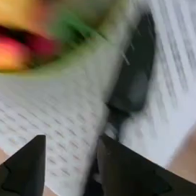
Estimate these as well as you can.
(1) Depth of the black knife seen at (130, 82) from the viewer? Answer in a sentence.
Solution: The black knife seen at (130, 82) has a depth from the camera of 19.8 cm.
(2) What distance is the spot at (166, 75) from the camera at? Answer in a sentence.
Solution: Relative to the camera, the spot at (166, 75) sits at a depth of 21.2 cm.
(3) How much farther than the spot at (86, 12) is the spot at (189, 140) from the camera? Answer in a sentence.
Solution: How much farther the spot at (189, 140) is than the spot at (86, 12) from the camera: 18.9 cm.
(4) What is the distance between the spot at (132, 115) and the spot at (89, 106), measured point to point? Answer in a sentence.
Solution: distance from the spot at (132, 115) to the spot at (89, 106) is roughly 3.6 cm
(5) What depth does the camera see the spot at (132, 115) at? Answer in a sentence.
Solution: As far as I can tell, the spot at (132, 115) is 20.4 cm from the camera.
